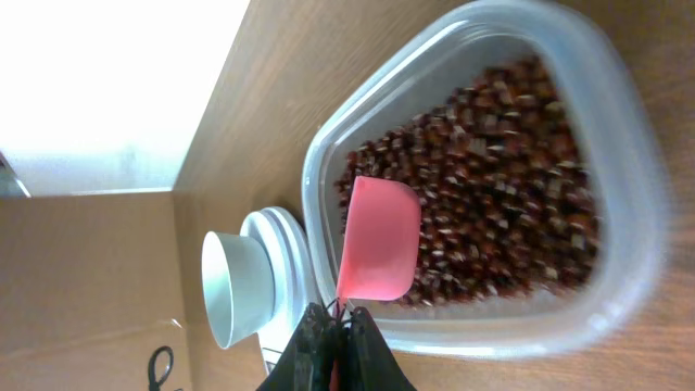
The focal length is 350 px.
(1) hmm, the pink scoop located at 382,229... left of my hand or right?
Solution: right
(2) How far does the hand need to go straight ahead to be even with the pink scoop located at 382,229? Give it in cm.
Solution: 2.0
